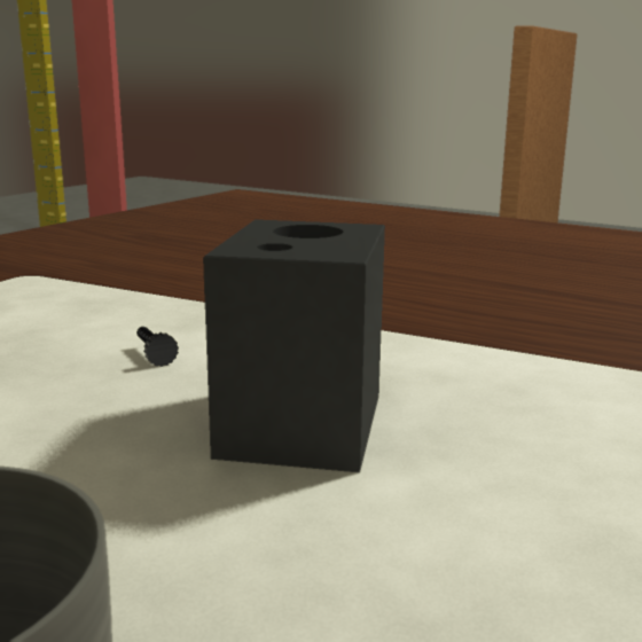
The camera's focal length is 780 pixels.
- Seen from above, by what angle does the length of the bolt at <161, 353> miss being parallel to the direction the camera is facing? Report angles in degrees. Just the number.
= 30
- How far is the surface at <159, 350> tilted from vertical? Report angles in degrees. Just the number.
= 0
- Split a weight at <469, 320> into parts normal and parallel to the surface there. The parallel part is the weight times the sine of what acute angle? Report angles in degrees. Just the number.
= 0
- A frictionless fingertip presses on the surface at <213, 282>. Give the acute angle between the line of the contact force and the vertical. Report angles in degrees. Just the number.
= 90
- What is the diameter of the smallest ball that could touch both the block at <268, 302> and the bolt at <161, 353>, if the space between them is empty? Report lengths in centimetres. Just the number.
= 4.4
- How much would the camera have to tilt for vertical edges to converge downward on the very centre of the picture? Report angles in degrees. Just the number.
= 72
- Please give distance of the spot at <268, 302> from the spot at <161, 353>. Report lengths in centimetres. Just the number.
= 11.2
